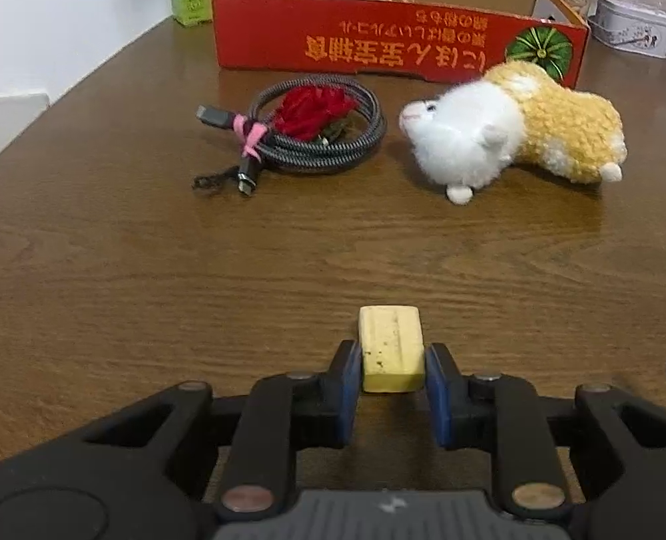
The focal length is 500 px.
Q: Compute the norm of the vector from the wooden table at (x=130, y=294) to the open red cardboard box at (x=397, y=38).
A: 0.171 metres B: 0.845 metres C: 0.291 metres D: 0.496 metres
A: C
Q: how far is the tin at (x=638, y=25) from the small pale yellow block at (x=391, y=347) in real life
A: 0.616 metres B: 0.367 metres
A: A
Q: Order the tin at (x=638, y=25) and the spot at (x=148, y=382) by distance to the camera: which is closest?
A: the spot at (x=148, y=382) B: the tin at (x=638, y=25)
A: A
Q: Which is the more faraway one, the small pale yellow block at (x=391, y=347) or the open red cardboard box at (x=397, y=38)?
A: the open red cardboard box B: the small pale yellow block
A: A
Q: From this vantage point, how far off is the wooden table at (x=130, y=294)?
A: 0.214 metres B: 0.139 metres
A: A
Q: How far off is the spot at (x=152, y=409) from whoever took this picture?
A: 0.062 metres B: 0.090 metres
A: B
